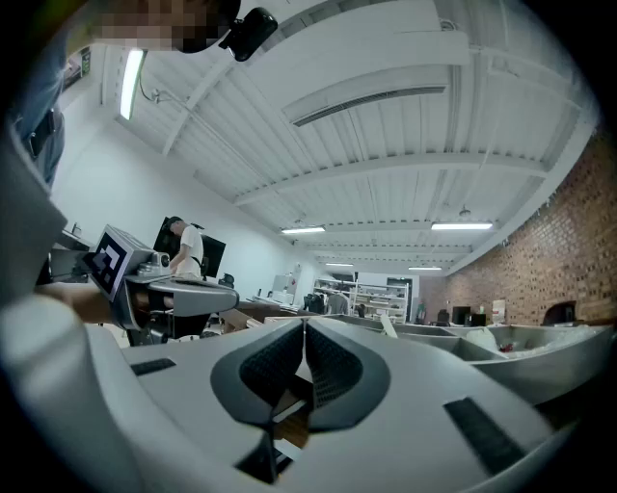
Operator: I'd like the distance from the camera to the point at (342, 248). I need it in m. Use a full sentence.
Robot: The camera sees the point at (342, 248) at a depth of 4.355 metres.
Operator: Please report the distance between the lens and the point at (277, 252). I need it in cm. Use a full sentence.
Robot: Relative to the camera, the point at (277, 252) sits at a depth of 432.7 centimetres.
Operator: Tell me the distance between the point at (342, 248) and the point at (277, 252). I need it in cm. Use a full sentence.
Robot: The direct distance between the point at (342, 248) and the point at (277, 252) works out to 200.3 centimetres.
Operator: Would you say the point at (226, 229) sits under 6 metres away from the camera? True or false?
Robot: true
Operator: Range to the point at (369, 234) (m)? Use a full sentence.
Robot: The point at (369, 234) sits 3.556 metres from the camera.
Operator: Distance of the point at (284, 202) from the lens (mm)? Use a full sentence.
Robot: Looking through the camera, the point at (284, 202) is about 3004 millimetres away.
